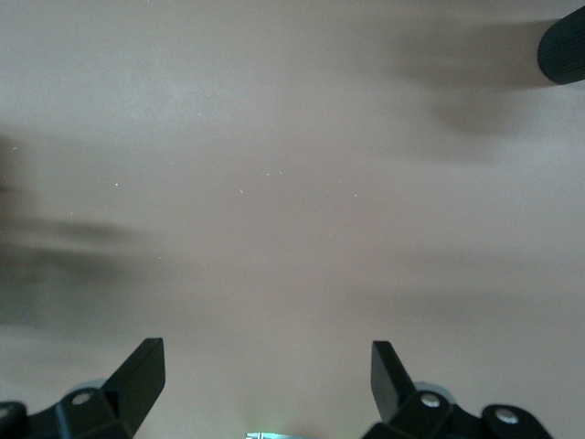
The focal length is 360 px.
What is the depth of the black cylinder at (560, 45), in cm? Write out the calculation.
Physical size ~ 8.8 cm
Opposite edges: (560, 19), (560, 84)
Size in pixels = 84 - 19 = 65 px
Depth = focal length * physical size / size in pixels = 360 * 8.8 / 65 = 48.7 cm
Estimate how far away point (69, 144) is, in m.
0.61
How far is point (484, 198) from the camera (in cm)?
58.4
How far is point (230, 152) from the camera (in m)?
0.59
